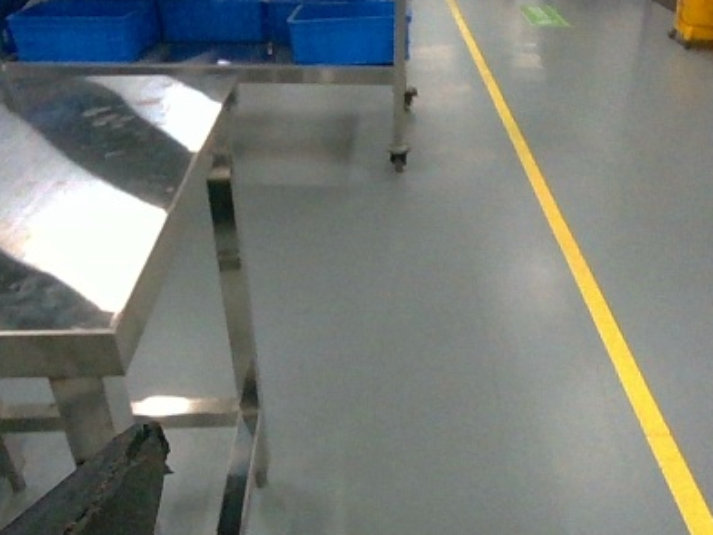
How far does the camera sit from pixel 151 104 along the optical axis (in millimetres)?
935

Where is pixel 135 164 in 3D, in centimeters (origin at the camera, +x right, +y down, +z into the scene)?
(-22.7, -10.7, 76.3)

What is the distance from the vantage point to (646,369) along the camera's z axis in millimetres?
1710

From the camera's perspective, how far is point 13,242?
0.618 meters

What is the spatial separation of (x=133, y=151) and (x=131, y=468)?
75.3 centimetres

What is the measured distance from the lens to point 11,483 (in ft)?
4.595

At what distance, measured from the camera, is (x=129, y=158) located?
0.779m

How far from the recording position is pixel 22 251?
0.601 m

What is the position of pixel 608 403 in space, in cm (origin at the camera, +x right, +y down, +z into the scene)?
(56.4, 30.4, 160.3)

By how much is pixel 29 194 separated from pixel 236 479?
0.632 m

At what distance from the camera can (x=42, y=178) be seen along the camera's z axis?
737 mm

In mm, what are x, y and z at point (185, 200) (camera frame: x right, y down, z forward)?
(-163, -65, 710)

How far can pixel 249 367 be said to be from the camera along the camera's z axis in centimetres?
128.0

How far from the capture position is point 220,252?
113.3 centimetres
